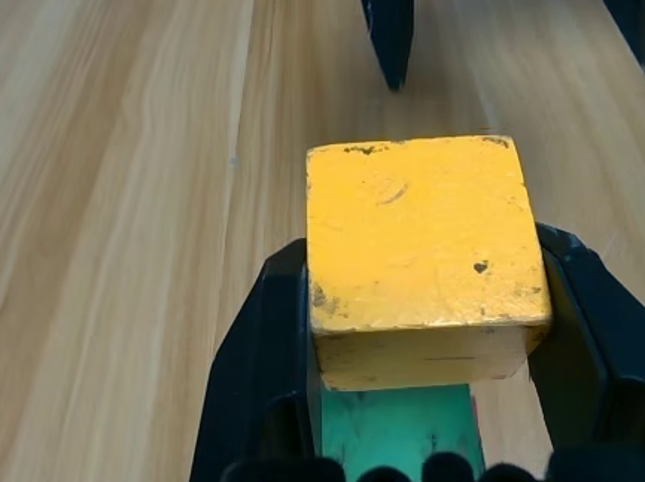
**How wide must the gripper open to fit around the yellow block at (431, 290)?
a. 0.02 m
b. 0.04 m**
b

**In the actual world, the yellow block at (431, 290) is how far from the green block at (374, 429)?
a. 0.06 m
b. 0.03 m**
a

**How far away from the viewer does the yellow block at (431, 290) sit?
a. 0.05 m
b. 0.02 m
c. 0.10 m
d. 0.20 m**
c

